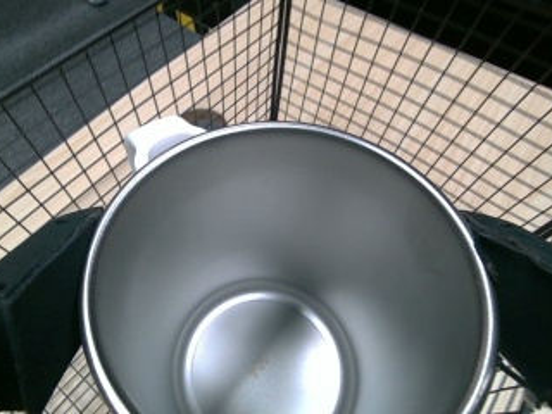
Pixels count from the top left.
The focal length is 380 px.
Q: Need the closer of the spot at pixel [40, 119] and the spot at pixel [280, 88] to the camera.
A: the spot at pixel [280, 88]
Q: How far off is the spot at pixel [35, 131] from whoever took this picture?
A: around 1111 mm
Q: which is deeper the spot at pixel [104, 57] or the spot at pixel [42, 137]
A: the spot at pixel [104, 57]
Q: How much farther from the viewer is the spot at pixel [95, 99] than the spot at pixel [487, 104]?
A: around 805 mm
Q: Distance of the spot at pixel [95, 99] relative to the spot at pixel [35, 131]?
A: around 213 mm
